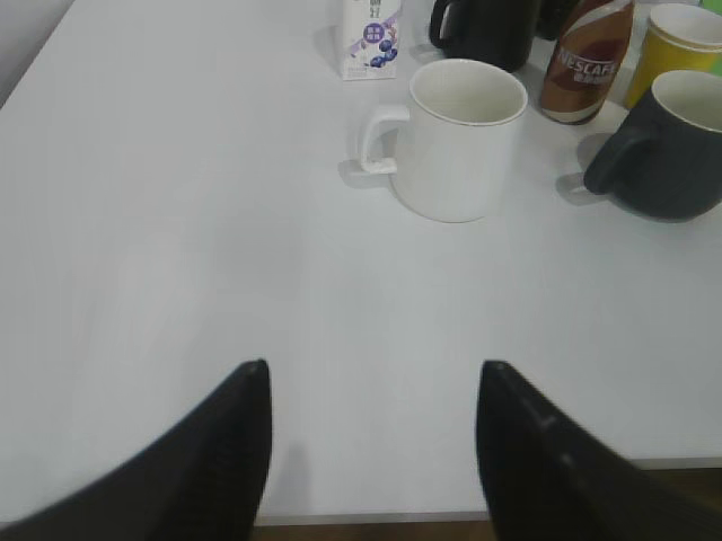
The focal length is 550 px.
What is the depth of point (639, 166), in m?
0.404
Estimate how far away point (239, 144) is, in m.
0.461
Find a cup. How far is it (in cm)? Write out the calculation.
Position in the image: (457, 145)
Endpoints: (415, 210), (467, 60)
Size in pixels = √((467 - 415)² + (210 - 60)²) = 159 px
Physical size ≈ 11.5 cm
Distance = focal length × physical size / size in pixels = 550 × 11.5 / 159 = 39.8 cm
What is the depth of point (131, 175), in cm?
42.8
